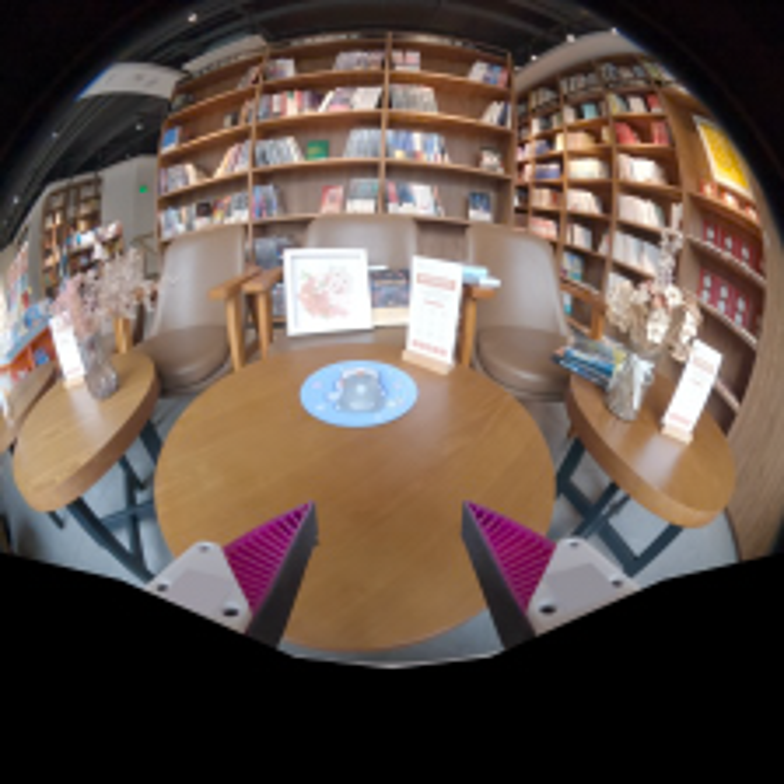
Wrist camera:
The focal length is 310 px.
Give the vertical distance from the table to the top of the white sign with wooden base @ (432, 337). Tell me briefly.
Its top is 19.9 cm up.
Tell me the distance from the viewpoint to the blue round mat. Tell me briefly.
About 54.9 cm from the camera.
